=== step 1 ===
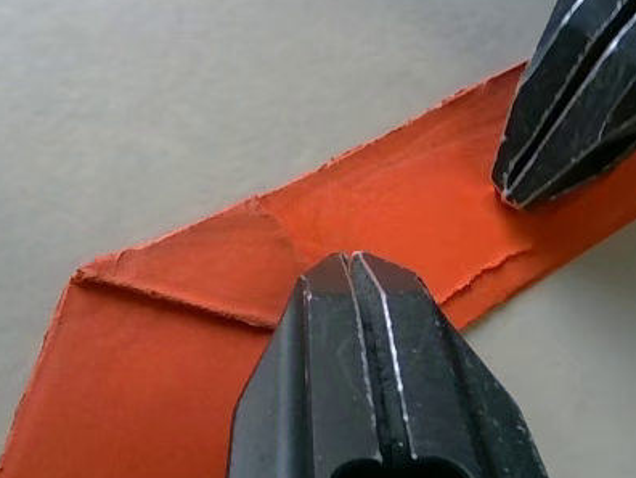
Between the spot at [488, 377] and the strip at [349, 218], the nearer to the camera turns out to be the spot at [488, 377].
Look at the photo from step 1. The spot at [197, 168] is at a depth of 122 mm.
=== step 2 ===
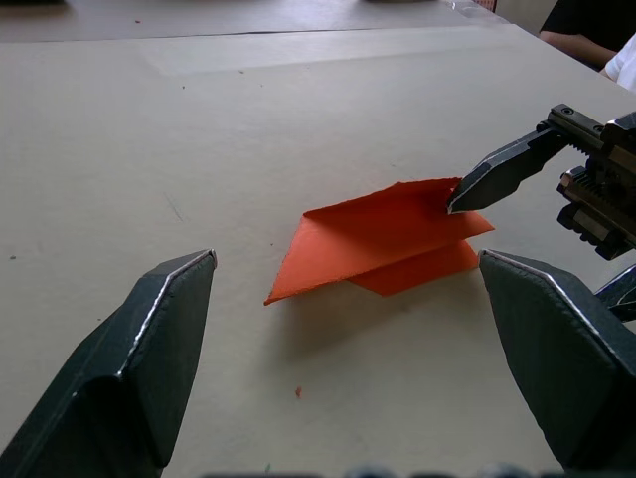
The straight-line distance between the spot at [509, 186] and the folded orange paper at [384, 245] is 81 mm.
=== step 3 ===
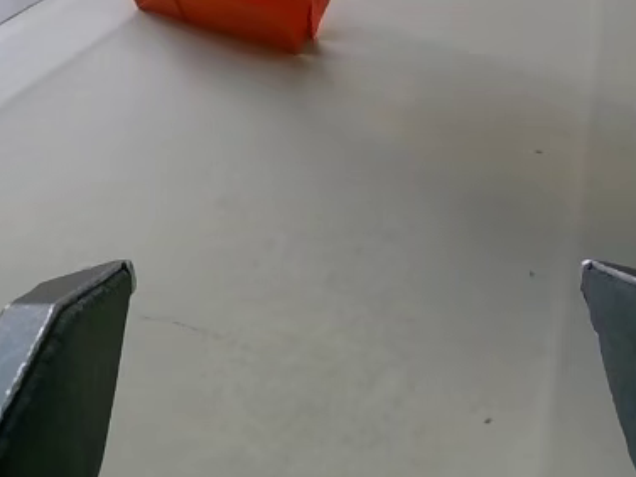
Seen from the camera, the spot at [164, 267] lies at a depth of 273 mm.
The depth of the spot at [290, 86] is 375 mm.
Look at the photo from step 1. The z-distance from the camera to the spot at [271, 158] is 125 mm.
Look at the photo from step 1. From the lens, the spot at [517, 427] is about 64 mm away.
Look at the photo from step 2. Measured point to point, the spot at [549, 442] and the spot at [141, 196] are 203 mm apart.
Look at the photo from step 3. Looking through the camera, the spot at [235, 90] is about 368 mm away.
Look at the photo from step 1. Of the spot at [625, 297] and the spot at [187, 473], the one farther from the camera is the spot at [625, 297].
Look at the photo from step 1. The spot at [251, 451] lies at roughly 61 mm from the camera.
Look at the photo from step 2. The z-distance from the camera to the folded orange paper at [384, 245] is 192 mm.
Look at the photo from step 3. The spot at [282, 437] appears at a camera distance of 221 mm.
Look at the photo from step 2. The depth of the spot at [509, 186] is 212 mm.
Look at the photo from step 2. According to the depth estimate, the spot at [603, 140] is 182 mm from the camera.
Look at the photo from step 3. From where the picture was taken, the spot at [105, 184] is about 304 mm away.
